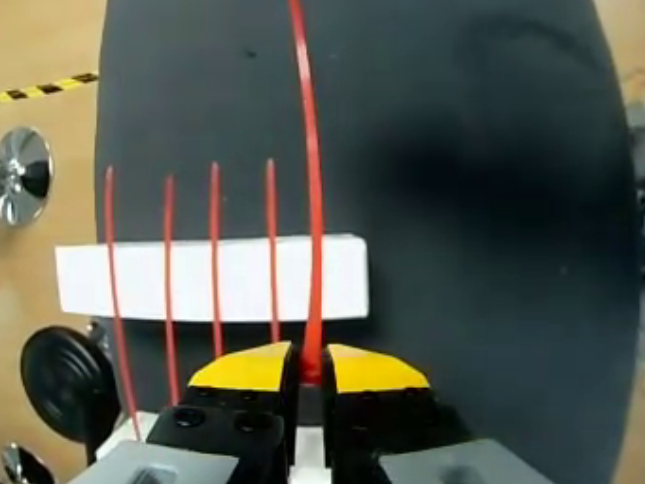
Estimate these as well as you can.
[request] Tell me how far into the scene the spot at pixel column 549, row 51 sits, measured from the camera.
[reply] 0.406 metres
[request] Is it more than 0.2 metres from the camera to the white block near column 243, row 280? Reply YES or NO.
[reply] YES
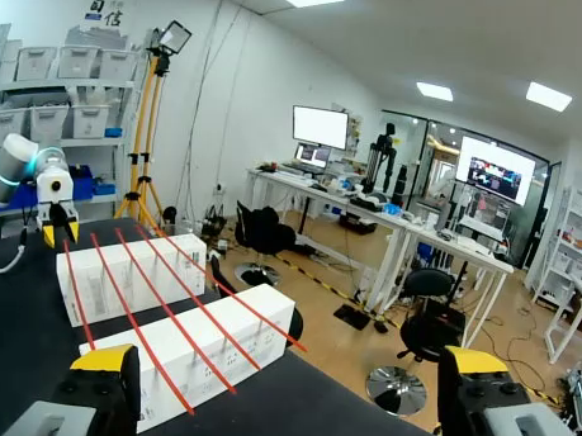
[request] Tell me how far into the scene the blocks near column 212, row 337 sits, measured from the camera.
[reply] 0.259 metres
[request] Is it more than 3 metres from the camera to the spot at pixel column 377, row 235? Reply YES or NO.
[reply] YES
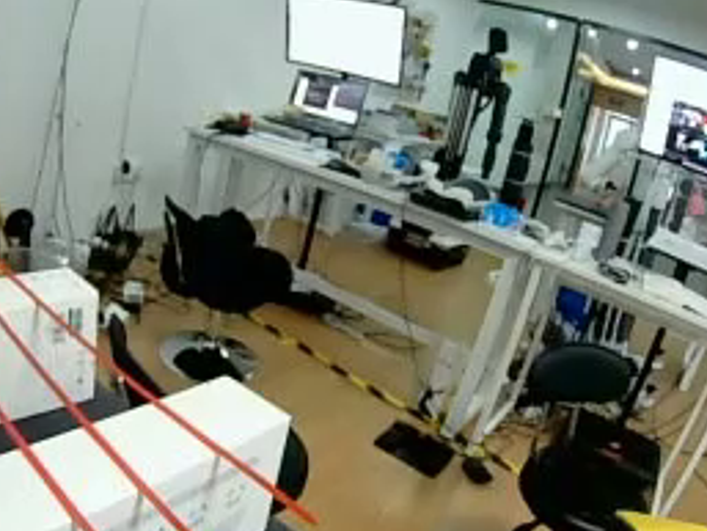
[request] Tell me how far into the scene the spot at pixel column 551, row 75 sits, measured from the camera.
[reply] 5.322 metres
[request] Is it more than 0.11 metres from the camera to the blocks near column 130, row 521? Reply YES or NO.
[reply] YES
